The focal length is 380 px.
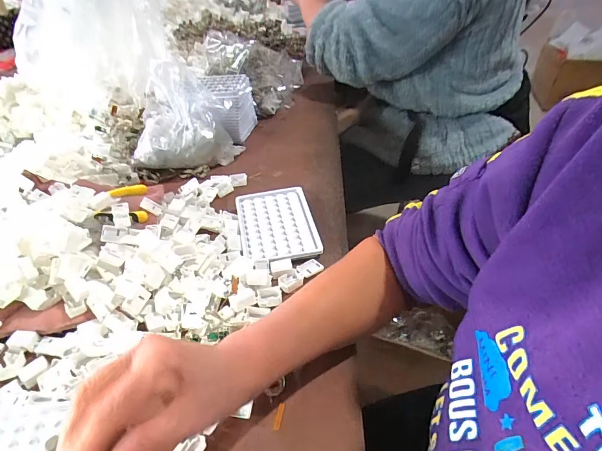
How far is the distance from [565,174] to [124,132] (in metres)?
0.659

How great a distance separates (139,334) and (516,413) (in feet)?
1.048

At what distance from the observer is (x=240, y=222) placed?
50.6 centimetres

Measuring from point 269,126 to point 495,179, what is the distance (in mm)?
543

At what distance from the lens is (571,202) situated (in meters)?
0.211

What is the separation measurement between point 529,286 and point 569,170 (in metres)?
0.068

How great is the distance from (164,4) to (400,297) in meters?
1.196

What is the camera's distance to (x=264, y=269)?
1.417 ft

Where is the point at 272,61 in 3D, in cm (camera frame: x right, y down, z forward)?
(-5.9, -32.5, 75.8)

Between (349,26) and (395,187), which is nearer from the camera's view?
(349,26)

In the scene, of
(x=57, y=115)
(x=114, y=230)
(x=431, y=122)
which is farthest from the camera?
(x=431, y=122)

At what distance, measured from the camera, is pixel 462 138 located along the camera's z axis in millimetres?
887

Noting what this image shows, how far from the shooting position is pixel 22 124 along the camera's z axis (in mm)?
736

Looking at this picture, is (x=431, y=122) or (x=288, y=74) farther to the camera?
(x=431, y=122)

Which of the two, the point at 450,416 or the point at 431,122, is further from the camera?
the point at 431,122

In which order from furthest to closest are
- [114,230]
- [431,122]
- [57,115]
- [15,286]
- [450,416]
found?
1. [431,122]
2. [57,115]
3. [114,230]
4. [15,286]
5. [450,416]

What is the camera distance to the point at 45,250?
0.379 meters

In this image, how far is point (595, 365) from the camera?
0.596 ft

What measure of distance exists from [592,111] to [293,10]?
3.762 ft

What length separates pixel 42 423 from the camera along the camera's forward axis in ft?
1.011

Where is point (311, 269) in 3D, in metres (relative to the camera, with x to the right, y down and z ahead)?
(0.011, 0.051, 0.448)

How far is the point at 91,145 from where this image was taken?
0.645 metres

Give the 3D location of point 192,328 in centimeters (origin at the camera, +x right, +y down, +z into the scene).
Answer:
(-10.9, 10.2, 37.6)
